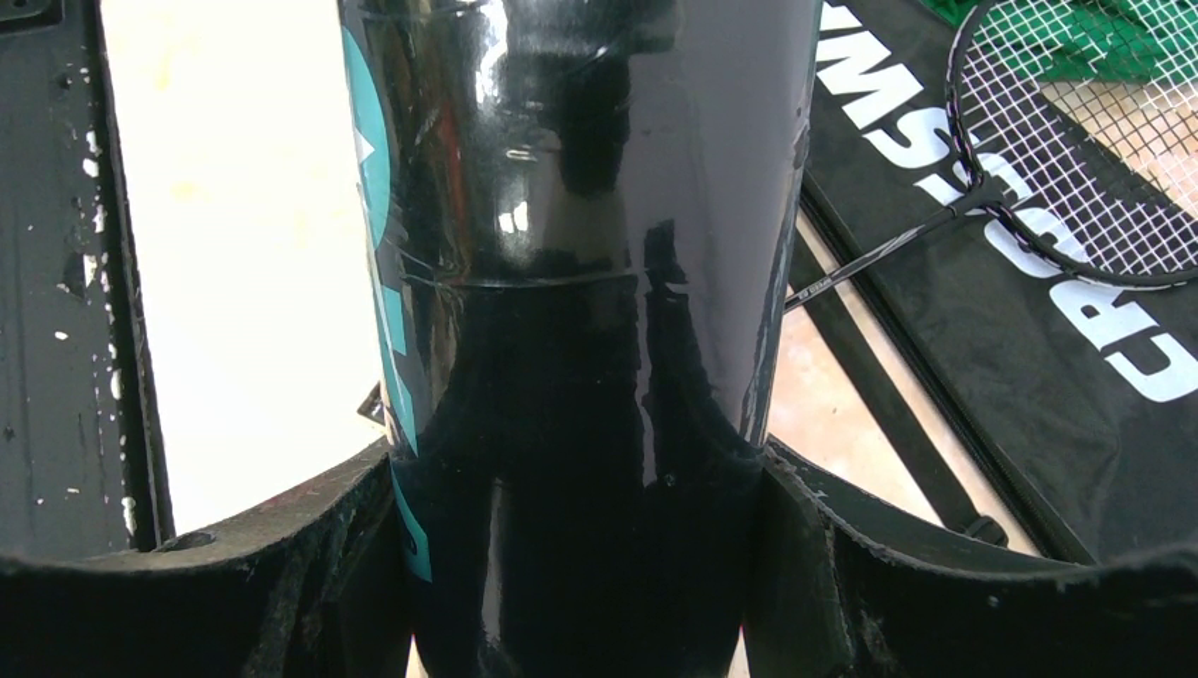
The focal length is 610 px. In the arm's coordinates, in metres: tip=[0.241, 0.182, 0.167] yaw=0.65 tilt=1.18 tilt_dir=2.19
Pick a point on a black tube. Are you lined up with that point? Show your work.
Black tube: at (584, 126)
Spot straight below the gripper: (583, 427)
Gap right in the picture ≈ -0.006 m
Gap up in the picture ≈ 0.015 m
Picture right, in the arm's axes = (cos(yaw), sin(yaw)) = (cos(0.65), sin(0.65)) = (0.796, 0.605)
Picture up, in the arm's axes = (-sin(yaw), cos(yaw)) = (-0.605, 0.796)
Move = gap right × picture right + gap up × picture up = -0.006 × (0.796, 0.605) + 0.015 × (-0.605, 0.796) = (-0.014, 0.008) m
Target = tip + move = (0.241, 0.182) + (-0.014, 0.008) = (0.227, 0.190) m
Distance to move = √((-0.014)² + 0.008²) = 0.016 m
Lined up (within 0.02 m)? 0.016 < 0.02, so yes
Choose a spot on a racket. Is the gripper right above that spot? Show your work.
Racket: at (1091, 134)
Spot straight below the gripper: (583, 427)
Gap right in the picture ≈ 0.304 m
Gap up in the picture ≈ 0.198 m
Picture right, in the arm's axes = (cos(yaw), sin(yaw)) = (cos(0.65), sin(0.65)) = (0.796, 0.605)
Picture up, in the arm's axes = (-sin(yaw), cos(yaw)) = (-0.605, 0.796)
Move = gap right × picture right + gap up × picture up = 0.304 × (0.796, 0.605) + 0.198 × (-0.605, 0.796) = (0.122, 0.342) m
Target = tip + move = (0.241, 0.182) + (0.122, 0.342) = (0.363, 0.524) m
Distance to move = √(0.122² + 0.342²) = 0.363 m
Lined up (within 0.02 m)? 0.363 ≥ 0.02, so no
